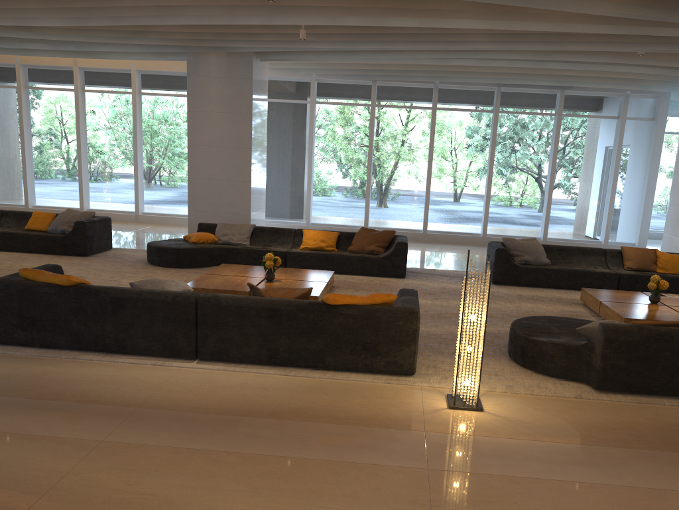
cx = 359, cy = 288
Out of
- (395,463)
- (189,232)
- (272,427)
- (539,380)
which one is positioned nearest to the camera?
(395,463)

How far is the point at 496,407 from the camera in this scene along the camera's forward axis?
446 cm

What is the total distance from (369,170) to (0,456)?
11.0 m

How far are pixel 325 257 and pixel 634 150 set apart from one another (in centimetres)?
827

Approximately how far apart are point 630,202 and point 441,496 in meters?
12.1

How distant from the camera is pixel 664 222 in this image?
17.2 m

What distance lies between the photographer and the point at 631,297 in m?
7.64

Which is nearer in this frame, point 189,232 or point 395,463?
point 395,463

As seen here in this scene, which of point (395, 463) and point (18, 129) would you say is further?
point (18, 129)

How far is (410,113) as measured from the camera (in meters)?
13.4

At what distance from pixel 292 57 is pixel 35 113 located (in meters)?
7.31

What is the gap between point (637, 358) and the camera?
4.72 metres

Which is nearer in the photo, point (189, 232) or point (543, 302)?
point (543, 302)

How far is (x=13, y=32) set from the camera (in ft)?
33.1

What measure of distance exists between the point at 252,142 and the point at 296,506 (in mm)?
9217

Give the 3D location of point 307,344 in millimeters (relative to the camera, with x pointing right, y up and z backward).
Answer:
(-440, -468, -4927)

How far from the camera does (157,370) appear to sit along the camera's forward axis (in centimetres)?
481

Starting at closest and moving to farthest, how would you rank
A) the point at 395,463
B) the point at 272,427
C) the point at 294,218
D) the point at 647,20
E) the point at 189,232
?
the point at 395,463, the point at 272,427, the point at 647,20, the point at 189,232, the point at 294,218

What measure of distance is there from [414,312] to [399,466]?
1.60m

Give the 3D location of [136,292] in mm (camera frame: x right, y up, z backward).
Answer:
(-1885, -30, -4971)

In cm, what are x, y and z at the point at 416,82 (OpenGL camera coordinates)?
(126, 456, -1302)

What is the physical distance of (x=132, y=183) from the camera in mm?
14177

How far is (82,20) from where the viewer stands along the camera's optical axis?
878cm
